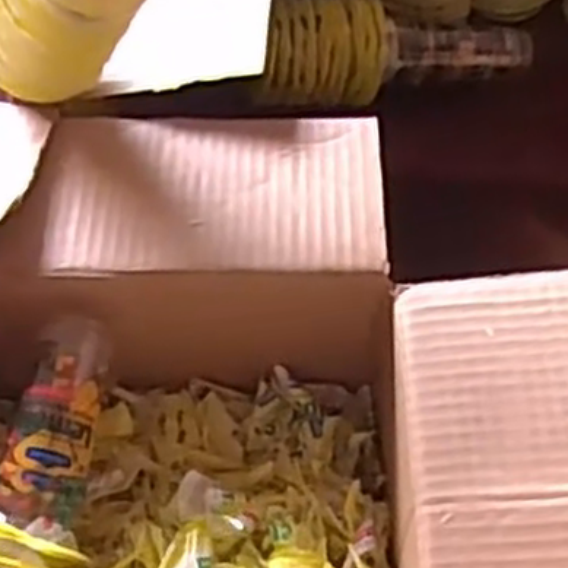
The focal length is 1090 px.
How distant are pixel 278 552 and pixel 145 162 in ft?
0.735

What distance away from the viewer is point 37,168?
0.587 m

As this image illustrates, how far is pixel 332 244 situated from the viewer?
0.566m

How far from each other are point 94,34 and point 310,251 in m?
0.163

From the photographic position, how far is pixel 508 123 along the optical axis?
2.702ft

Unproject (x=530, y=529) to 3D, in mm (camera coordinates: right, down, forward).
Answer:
(104, 104, 474)

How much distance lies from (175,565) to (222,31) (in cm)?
31.3

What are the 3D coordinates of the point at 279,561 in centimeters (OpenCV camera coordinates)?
(-0.2, 13.3, 52.3)

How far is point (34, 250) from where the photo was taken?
1.865ft

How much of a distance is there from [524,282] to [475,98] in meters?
0.323

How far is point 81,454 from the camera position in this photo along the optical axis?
1.757 ft

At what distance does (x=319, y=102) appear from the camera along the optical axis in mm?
774

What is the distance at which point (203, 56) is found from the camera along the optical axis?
638mm

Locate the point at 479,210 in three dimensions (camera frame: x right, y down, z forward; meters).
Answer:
(0.137, -0.051, 0.787)

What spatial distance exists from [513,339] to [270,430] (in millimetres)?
146

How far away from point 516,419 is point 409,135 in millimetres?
354

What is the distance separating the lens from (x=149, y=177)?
595mm

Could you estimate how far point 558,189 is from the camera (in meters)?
0.787
